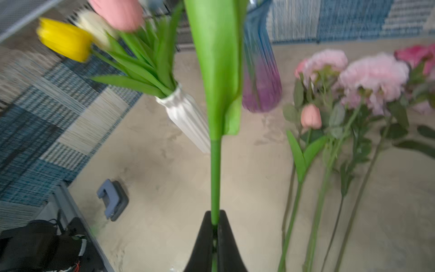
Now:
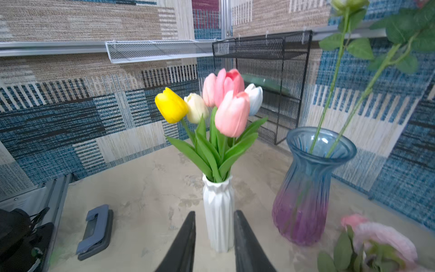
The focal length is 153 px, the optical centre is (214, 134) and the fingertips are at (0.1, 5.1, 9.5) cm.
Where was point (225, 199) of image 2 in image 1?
[187, 107]
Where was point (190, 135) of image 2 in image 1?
[112, 62]
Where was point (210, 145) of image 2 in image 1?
[138, 61]
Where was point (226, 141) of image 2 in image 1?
[140, 41]
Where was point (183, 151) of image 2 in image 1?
[120, 84]
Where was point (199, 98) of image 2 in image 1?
[91, 15]
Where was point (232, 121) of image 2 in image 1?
[118, 6]
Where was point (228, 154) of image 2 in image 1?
[156, 58]
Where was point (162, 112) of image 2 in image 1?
[60, 51]
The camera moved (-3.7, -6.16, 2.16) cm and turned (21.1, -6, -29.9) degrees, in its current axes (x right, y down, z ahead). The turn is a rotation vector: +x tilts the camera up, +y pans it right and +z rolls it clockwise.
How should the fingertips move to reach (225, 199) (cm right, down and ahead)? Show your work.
Match in image 1: (187, 107)
Lens distortion: small, but non-square pixels can throw off triangulation
Depth ≈ 26.2 cm
Right of the camera ≈ 1.8 cm
Down from the camera ≈ 10.3 cm
Offset = (right, down, depth) − fingertips = (1.8, 10.3, 26.2) − (0.1, 5.1, 9.5) = (1.7, 5.2, 16.7) cm
Between the fingers? no
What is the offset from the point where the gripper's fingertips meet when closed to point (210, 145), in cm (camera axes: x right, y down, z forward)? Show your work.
Match in image 1: (138, 61)
Lens distortion: small, but non-square pixels can throw off triangulation
Depth ≈ 22.3 cm
Right of the camera = (x − centre x) × depth / focal length = (210 − 214) × 22.3 / 153 = -0.6 cm
Down from the camera = (y − centre y) × depth / focal length = (145 − 134) × 22.3 / 153 = 1.6 cm
Offset = (right, down, depth) − fingertips = (-0.6, 1.6, 22.3) − (0.1, 5.1, 9.5) = (-0.7, -3.5, 12.8) cm
Between the fingers? no
